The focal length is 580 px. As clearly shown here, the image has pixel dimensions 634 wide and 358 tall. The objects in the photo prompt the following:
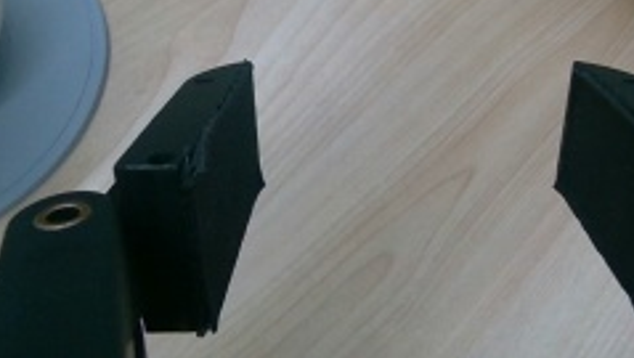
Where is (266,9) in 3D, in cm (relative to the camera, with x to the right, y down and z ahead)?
(-2.2, -7.7, 25.6)

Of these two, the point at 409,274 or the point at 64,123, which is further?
the point at 64,123

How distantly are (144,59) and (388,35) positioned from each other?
105 mm

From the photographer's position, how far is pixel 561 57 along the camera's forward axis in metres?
0.246

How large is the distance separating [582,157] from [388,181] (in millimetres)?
130

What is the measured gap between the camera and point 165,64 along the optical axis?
247 mm

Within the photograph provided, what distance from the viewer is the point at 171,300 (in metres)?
0.085

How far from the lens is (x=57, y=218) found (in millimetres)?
79

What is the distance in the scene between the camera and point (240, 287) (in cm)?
21.3

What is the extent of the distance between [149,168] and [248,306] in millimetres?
141

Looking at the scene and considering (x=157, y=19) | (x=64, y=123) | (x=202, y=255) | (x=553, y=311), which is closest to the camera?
(x=202, y=255)

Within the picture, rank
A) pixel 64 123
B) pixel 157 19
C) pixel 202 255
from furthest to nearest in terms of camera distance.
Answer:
1. pixel 157 19
2. pixel 64 123
3. pixel 202 255

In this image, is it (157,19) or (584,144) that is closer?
(584,144)

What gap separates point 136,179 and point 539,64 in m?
0.213

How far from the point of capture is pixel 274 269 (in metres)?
0.215

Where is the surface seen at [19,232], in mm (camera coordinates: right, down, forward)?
(-36, 6, 75)

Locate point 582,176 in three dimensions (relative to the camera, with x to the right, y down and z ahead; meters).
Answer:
(0.047, 0.000, 0.098)

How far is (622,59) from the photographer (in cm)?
24.4

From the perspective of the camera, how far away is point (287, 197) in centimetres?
22.4

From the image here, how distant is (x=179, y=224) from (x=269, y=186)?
14.6cm

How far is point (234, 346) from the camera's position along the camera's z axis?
0.206m

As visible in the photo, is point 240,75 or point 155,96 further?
point 155,96

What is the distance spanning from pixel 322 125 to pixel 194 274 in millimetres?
157
